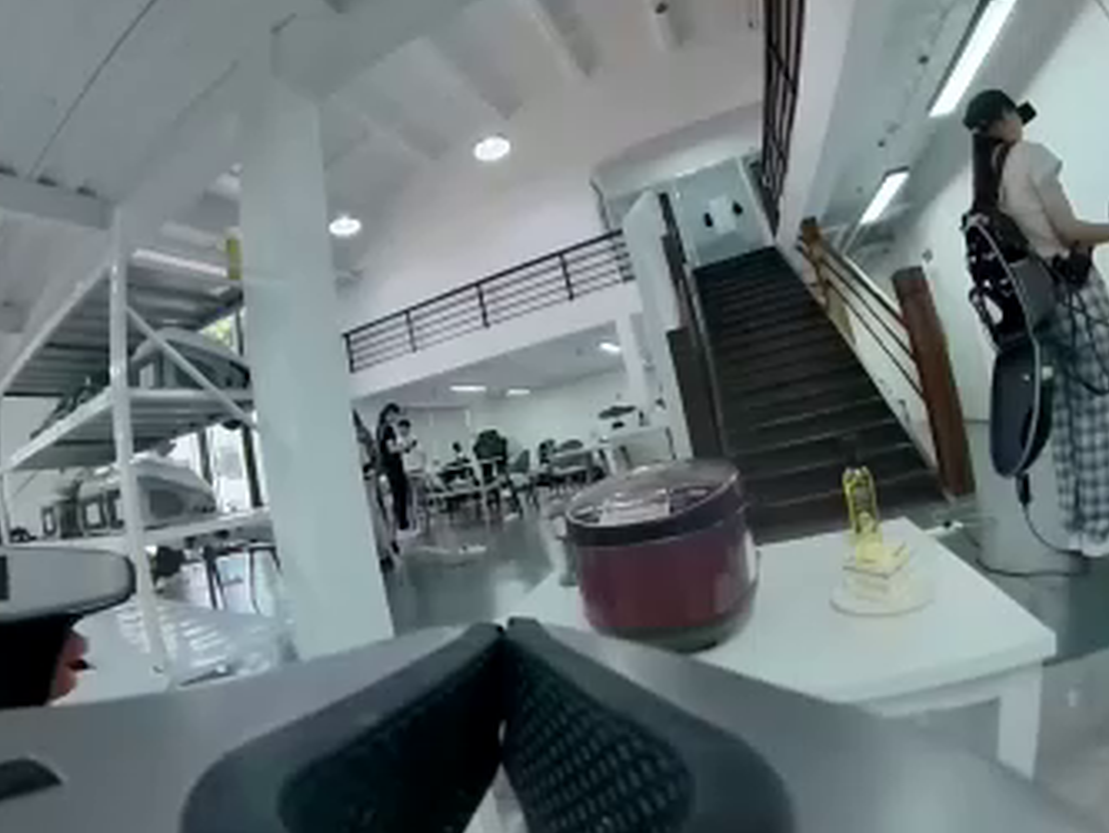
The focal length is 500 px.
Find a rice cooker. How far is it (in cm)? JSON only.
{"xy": [661, 554], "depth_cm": 58.4}
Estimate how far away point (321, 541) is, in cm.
150.1
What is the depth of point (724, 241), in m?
7.853
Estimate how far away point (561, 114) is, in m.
7.660
